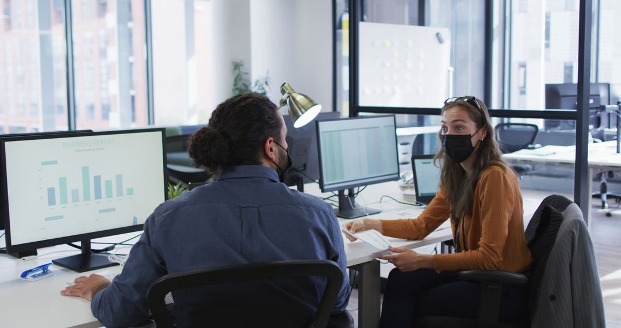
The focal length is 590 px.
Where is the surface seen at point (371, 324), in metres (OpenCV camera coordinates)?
(0.22, 0.57, 2.07)

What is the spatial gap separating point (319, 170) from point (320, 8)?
4.64m

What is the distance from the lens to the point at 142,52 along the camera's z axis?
6574 mm

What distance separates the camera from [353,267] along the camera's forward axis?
209 centimetres

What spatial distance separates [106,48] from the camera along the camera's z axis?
21.0 feet

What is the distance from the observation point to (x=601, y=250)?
4578 millimetres

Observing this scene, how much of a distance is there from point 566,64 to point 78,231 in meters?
4.21

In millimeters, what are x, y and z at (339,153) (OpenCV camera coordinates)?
(129, -47, 2604)

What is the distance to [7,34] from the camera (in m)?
5.54

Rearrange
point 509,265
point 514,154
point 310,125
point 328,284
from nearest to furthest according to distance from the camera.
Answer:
point 328,284 → point 509,265 → point 310,125 → point 514,154

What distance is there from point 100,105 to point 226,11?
1778 mm

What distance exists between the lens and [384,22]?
20.8 feet

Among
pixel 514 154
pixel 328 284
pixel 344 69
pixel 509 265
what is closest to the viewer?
pixel 328 284

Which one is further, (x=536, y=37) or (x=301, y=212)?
(x=536, y=37)

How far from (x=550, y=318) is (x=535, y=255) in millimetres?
263

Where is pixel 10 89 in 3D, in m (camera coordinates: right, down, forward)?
(-2.91, -0.72, 5.70)

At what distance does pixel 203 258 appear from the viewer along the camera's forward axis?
1.32m

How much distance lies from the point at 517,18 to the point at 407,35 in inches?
48.2

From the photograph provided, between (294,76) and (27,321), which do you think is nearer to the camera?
(27,321)

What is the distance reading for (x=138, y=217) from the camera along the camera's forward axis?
2047mm

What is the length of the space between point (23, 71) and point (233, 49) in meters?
2.27

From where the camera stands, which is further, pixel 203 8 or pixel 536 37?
pixel 203 8

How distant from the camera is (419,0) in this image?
6.09 meters
